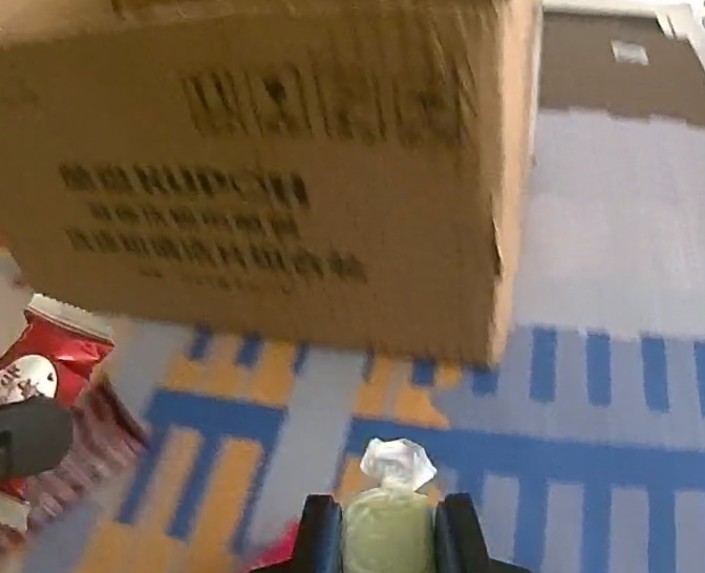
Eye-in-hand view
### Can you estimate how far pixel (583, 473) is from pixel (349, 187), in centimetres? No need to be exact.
13

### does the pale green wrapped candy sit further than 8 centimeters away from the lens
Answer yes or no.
yes

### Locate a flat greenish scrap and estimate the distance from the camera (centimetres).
no flat greenish scrap in view

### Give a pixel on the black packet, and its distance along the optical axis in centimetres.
can't see any black packet

